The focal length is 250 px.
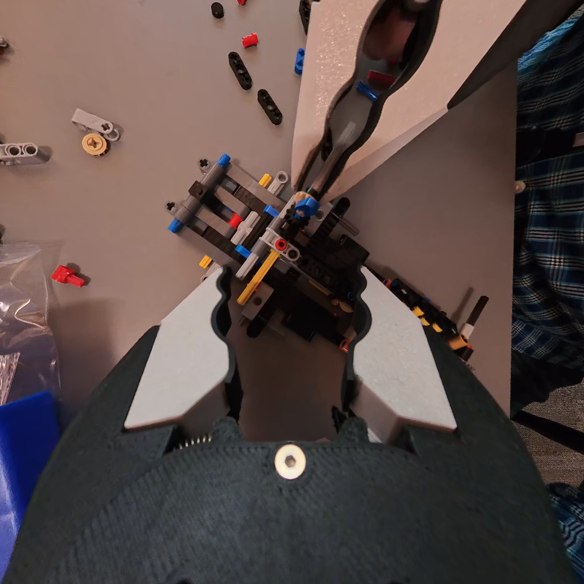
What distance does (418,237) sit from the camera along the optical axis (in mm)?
183

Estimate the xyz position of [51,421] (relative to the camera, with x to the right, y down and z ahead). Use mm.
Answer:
(-113, 61, 115)

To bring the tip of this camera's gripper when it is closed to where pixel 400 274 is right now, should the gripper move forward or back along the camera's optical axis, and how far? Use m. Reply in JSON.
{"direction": "forward", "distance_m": 0.028}

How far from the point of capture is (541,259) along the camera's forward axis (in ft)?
0.626

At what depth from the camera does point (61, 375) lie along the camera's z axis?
14.1 cm

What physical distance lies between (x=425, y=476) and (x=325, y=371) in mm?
121

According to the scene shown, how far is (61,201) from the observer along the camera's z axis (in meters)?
0.145

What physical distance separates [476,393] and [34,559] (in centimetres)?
9.8

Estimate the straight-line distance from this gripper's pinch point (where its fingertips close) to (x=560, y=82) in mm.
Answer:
251

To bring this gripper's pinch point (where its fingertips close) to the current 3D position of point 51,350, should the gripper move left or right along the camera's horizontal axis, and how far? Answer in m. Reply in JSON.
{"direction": "left", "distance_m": 0.137}

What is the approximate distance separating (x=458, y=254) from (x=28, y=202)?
28.5cm

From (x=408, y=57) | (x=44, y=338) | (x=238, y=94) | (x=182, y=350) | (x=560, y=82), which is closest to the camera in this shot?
(x=182, y=350)

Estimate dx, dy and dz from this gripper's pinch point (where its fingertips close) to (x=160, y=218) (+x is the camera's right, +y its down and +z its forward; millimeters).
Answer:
(-82, -31, 2)

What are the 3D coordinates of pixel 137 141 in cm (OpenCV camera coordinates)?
(-9.6, -9.4, 15.3)

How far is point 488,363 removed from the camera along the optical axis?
18.8 cm

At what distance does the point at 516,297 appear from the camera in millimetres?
230

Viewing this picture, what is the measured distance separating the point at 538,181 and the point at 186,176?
0.854ft

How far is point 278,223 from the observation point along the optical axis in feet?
0.436

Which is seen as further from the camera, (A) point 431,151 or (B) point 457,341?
(A) point 431,151

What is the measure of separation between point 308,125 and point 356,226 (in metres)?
0.082

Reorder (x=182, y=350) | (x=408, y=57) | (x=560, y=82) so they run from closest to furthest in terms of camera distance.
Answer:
(x=182, y=350) → (x=408, y=57) → (x=560, y=82)

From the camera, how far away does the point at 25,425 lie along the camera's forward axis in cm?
10.2

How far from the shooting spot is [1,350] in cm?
13.3

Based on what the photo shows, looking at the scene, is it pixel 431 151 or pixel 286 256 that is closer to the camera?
pixel 286 256

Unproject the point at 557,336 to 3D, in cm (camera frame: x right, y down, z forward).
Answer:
(26.9, 4.5, 24.8)

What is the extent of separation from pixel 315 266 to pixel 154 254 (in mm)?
100
